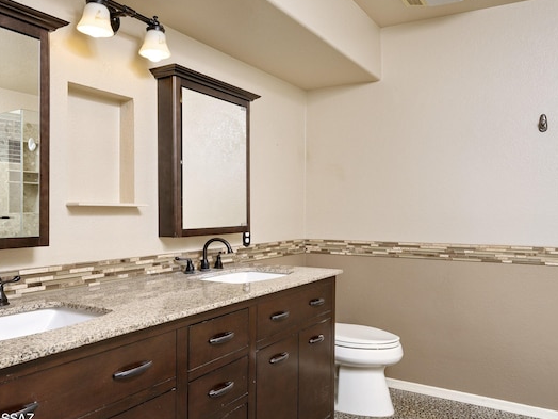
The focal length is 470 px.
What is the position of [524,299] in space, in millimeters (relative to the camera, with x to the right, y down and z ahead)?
(1491, 543, 2817)

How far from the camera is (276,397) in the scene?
2.05 meters

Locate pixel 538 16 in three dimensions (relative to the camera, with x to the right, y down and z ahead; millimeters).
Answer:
(1551, -1152, 2782)

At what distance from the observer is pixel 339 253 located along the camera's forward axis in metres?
3.46

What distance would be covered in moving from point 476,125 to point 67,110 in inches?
93.7

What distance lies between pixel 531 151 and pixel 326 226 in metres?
1.45

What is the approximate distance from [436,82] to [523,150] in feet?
2.34

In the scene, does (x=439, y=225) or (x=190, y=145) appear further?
(x=439, y=225)

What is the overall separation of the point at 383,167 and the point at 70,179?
6.85 feet

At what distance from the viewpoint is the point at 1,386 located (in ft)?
3.47

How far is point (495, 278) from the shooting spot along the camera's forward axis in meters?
2.90

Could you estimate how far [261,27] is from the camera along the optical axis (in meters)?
2.36

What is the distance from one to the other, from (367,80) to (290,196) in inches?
39.3

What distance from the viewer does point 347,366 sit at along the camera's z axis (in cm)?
281

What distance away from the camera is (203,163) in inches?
98.4

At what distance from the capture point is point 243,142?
278 centimetres

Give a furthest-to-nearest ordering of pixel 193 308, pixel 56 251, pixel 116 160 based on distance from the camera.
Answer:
1. pixel 116 160
2. pixel 56 251
3. pixel 193 308

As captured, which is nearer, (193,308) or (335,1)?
(193,308)

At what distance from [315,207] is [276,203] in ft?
1.40

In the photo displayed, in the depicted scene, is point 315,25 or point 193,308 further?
point 315,25

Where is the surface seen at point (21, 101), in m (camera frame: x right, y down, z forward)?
(-0.93, -0.39, 1.69)

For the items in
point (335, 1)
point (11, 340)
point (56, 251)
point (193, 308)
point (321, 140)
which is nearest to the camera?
point (11, 340)

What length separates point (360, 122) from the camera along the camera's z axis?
339 cm
